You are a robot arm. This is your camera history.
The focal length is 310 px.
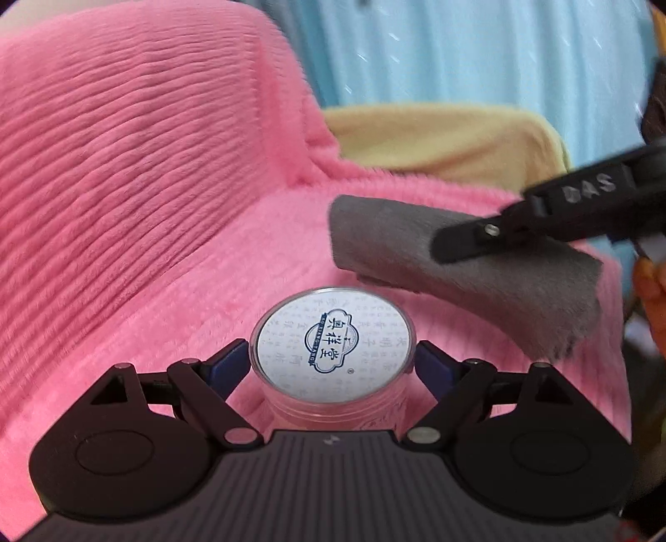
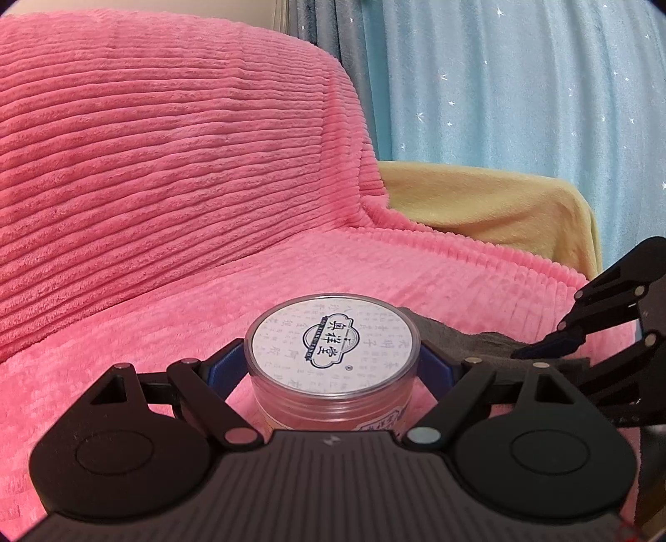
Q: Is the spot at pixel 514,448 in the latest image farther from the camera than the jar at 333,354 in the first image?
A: No.
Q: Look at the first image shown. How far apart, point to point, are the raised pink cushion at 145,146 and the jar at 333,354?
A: Around 37.2 centimetres.
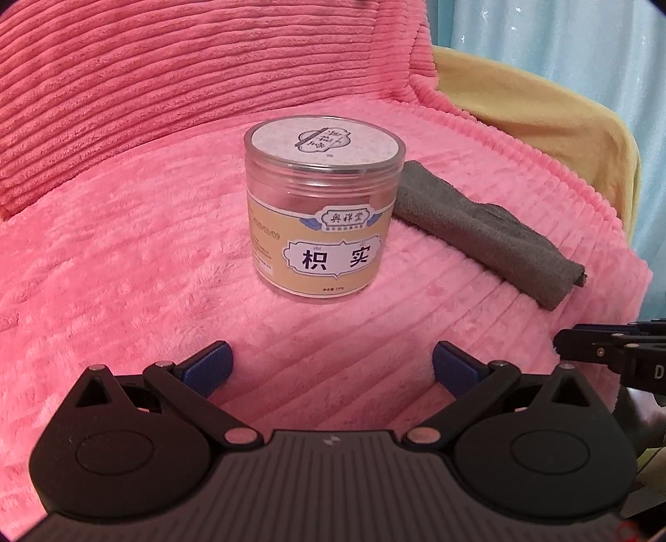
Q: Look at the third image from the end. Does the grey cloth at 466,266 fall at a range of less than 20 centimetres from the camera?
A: Yes.
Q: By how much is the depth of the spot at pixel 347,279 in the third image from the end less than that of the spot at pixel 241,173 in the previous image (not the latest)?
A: 11.4 centimetres.
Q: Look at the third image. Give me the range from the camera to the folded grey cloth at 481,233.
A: Around 20.5 centimetres.
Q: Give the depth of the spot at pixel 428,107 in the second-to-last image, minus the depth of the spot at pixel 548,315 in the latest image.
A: 47.5 centimetres.
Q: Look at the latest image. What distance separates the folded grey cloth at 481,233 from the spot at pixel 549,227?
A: Around 14.1 centimetres.
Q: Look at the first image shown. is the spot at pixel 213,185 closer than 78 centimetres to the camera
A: Yes.
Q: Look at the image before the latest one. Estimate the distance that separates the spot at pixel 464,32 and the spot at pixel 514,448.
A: Around 87.0 centimetres.
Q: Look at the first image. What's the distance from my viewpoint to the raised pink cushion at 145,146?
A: Around 32.5 centimetres.
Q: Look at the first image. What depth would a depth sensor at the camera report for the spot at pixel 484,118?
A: Around 44.5 centimetres.
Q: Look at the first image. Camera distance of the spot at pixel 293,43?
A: Around 57.0 centimetres.
